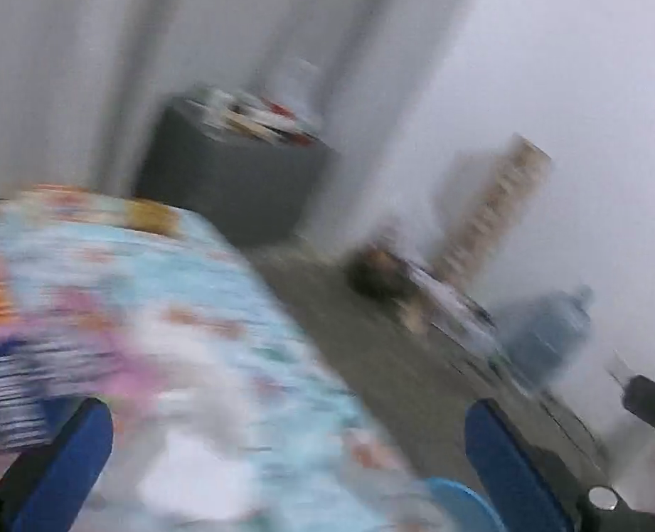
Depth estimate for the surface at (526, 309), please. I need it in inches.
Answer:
67.7 in
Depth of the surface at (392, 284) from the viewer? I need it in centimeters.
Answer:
158.7 cm
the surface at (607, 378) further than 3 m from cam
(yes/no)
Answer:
No
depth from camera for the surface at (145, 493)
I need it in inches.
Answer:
9.0 in
